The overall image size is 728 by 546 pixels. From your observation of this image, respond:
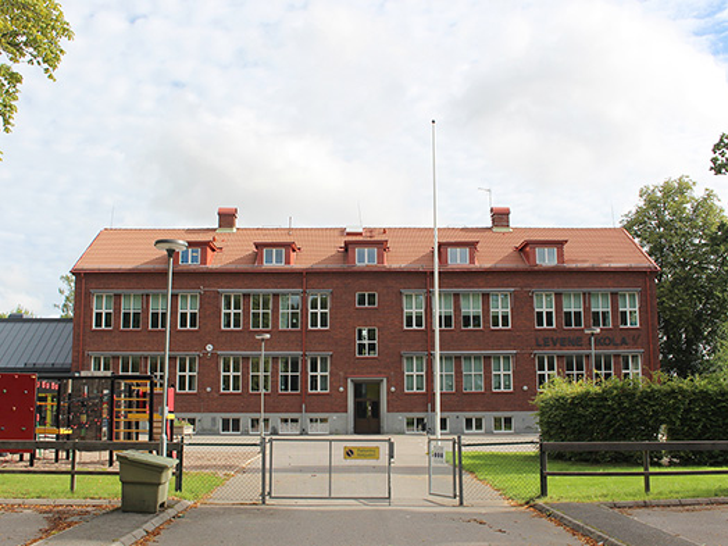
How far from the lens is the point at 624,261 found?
43.5 meters

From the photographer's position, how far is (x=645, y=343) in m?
42.2

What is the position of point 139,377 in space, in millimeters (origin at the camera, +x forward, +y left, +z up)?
(21453, 6279, -2916)

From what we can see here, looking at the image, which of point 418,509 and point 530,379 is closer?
point 418,509

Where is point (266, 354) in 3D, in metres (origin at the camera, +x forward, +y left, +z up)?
(41.56, 5.31, -4.44)

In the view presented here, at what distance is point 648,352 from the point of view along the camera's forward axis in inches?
1658

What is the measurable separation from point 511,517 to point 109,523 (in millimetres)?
6326

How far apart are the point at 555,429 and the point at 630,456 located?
2544 millimetres

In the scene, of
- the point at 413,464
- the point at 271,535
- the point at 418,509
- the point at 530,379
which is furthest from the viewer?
the point at 530,379

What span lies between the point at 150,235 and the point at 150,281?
4520mm

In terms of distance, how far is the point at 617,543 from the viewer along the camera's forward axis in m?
9.85

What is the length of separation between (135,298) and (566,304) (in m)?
23.7

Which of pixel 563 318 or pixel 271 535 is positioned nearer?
pixel 271 535

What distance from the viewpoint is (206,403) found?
41.0 metres

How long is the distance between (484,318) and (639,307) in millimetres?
8751

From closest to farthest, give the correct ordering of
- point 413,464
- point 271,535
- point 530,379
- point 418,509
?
point 271,535 → point 418,509 → point 413,464 → point 530,379

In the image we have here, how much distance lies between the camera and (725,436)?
21250mm

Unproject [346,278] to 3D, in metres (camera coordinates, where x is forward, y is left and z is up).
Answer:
(42.37, 0.96, -0.31)

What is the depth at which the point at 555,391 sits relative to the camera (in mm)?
23781

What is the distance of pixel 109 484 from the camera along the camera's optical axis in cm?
1560

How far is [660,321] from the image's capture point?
49438 mm

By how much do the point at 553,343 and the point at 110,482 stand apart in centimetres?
3034

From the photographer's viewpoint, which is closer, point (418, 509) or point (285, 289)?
point (418, 509)
